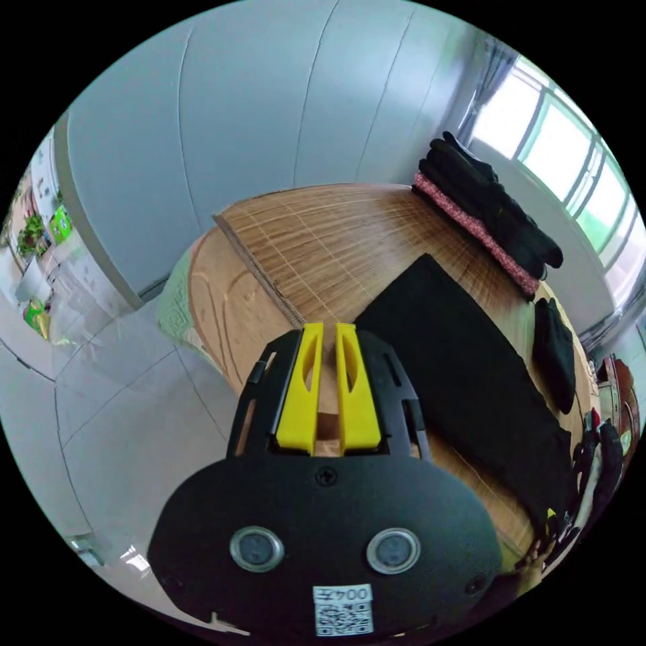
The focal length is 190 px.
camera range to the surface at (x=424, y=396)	0.199 meters.
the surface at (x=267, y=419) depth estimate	0.066 meters.
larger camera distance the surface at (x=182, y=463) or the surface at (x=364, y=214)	The surface at (x=182, y=463).
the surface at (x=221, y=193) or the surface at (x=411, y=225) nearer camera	The surface at (x=411, y=225).
